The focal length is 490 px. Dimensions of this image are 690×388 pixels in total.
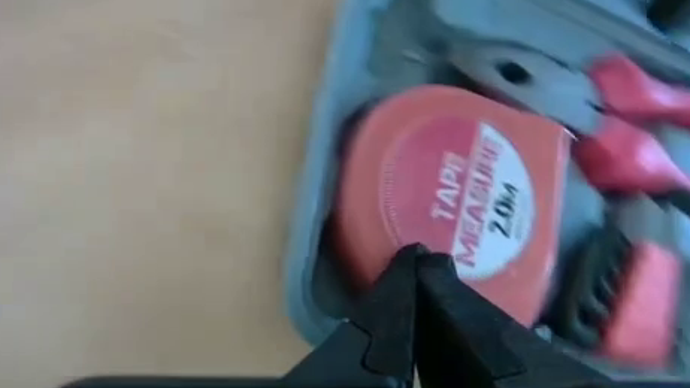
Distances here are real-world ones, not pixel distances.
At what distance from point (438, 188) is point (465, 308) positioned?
4.7 centimetres

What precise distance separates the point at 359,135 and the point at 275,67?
3.0cm

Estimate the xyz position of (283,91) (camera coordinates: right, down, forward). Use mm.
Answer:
(-16, -27, 129)

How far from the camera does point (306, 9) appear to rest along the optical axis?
0.447 feet

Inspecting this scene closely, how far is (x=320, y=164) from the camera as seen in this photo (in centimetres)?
12.4

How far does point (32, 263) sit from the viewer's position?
102 millimetres

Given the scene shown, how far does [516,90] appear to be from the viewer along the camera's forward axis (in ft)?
0.48

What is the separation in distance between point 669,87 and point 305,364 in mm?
178

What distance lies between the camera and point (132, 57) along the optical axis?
0.12 meters

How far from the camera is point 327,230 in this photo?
0.12 meters

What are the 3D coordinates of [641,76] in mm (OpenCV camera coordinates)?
(104, -41, 167)

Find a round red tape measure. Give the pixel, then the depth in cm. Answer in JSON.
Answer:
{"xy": [469, 197], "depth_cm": 12.0}

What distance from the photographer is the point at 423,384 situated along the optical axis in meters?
0.09

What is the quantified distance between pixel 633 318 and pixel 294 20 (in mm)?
129

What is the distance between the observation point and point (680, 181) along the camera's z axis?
0.16 metres

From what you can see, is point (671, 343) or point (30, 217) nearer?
point (30, 217)

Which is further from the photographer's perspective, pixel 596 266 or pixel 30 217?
pixel 596 266
